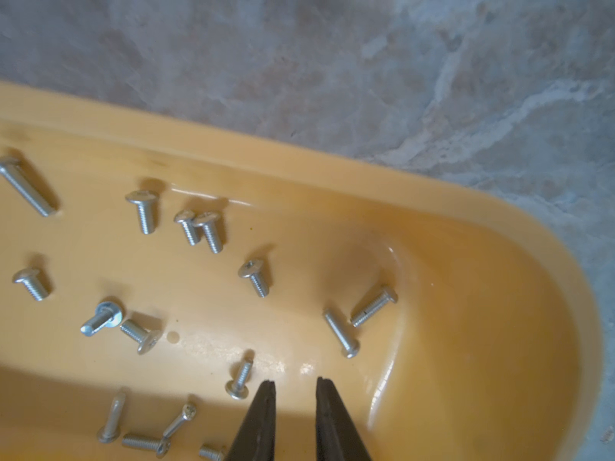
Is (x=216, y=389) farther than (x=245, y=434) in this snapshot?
Yes

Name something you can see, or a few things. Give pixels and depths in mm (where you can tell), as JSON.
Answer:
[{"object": "storage box", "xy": [516, 247]}, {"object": "dozen screws", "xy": [143, 216], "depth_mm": 105}]

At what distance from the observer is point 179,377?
124mm

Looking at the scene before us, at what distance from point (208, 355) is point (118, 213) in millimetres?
73

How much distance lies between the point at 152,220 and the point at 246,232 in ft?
0.13

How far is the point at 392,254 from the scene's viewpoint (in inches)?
4.67

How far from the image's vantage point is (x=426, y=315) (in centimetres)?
11.5

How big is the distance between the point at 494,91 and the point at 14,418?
10.62 inches

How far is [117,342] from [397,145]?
0.507ft

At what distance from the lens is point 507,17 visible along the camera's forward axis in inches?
4.26

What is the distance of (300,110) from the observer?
0.11m

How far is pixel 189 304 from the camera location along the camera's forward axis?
117 mm

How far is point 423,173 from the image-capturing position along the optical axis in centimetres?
11.7

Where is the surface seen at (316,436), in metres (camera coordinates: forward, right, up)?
(0.093, 0.003, -0.071)

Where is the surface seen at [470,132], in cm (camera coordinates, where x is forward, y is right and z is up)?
(11.5, 6.9, 3.8)

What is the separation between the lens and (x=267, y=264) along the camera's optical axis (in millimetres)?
116

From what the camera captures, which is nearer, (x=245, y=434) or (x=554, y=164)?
(x=245, y=434)
